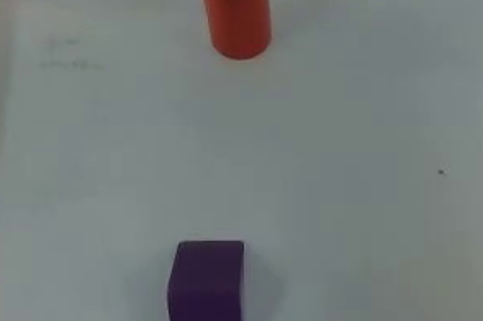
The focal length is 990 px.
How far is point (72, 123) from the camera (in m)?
0.472
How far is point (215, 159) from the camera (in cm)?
45.8
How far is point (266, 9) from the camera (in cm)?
45.1
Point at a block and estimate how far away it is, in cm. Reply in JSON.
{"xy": [210, 305], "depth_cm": 38.7}
